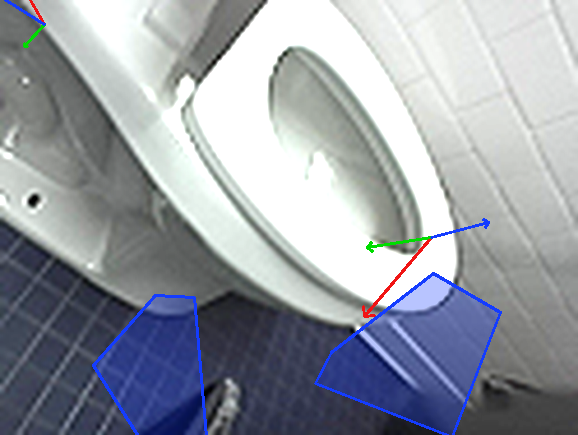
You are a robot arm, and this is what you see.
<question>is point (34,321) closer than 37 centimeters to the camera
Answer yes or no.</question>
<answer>no</answer>
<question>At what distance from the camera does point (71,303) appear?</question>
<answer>64.7 centimeters</answer>
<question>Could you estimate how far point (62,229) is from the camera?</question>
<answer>63.1 centimeters</answer>
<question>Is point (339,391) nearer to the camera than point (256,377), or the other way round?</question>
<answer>point (256,377)</answer>
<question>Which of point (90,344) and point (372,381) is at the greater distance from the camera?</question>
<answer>point (372,381)</answer>
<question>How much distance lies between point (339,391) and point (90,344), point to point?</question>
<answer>62.4 centimeters</answer>
